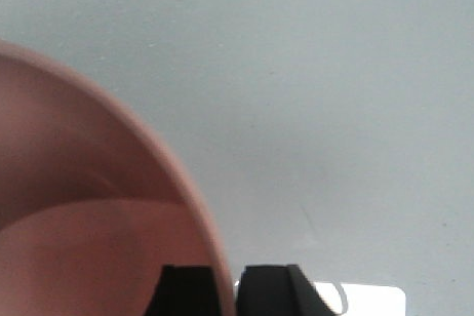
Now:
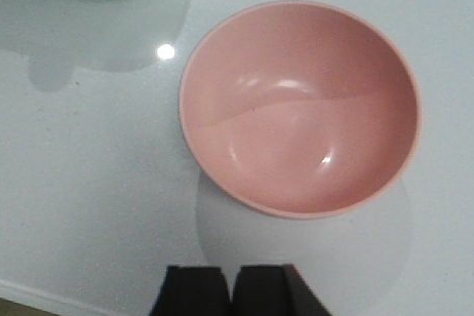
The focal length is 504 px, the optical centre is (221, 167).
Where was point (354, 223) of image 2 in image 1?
hidden
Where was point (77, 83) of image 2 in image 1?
out of view
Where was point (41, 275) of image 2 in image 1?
out of view
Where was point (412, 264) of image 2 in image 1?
out of view
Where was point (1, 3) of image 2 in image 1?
out of view
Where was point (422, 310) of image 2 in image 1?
out of view
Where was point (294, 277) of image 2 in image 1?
on the gripper
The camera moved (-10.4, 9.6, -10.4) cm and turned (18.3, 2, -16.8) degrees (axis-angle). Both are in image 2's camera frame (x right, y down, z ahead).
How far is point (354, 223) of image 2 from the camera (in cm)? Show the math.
Same point in image 1: hidden, so can't triangulate
Estimated depth ~ 32.1 cm
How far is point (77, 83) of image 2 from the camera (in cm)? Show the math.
Same point in image 1: out of view, so can't triangulate
Estimated depth ~ 35.1 cm
